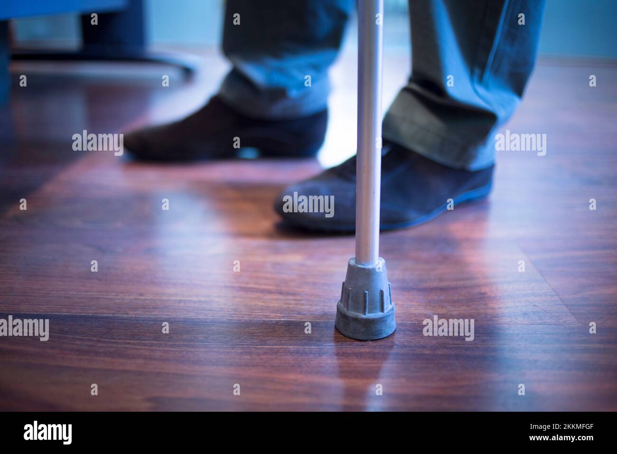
1. i need the depth for the dark suede shoe at pixel (398, 192)
Measure in cm.
About 106 cm.
2. Can you tell me which is farther away, the grey rubber ferrule or the shoe sole at pixel (395, 225)?
The shoe sole.
3. For this image, is the spot at (388, 195) less than 200 cm away from the camera?
Yes.
4. Compute the depth of the spot at (602, 318) in camera coordinates. Measure in cm.
About 86 cm.
